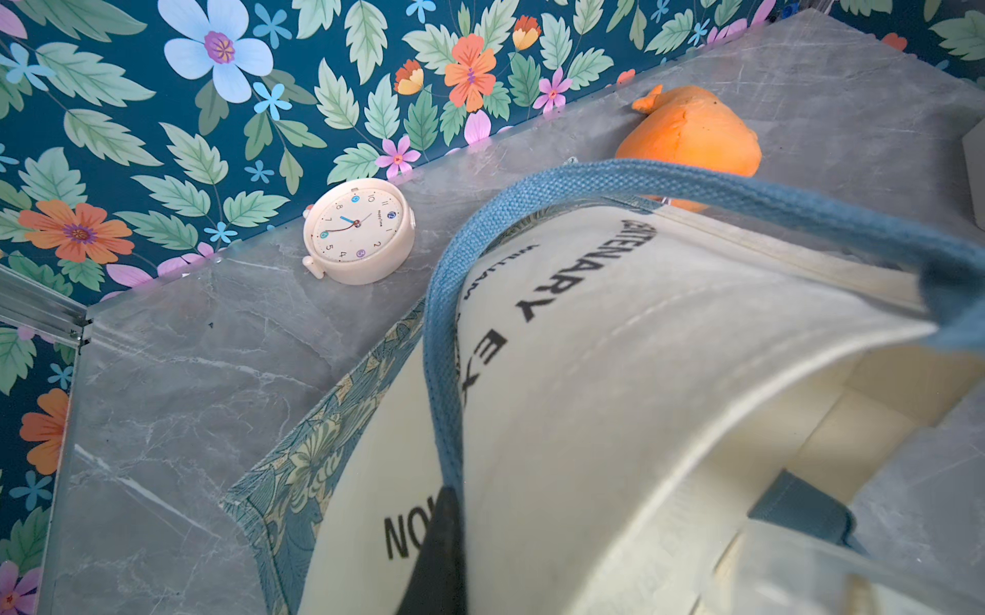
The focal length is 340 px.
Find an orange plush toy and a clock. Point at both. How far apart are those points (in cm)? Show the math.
Orange plush toy: at (692, 133), depth ≈ 32.0 cm
Clock: at (360, 225), depth ≈ 40.5 cm
Gap across the image ≈ 34.3 cm
Depth gap = 40.5 − 32.0 = 8.5 cm
Straight-line distance = √(gap across the image² + depth gap²) = √(34.3² + 8.5²) = 35.3 cm
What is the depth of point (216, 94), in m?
0.354
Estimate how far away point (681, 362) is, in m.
0.061
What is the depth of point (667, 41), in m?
0.509
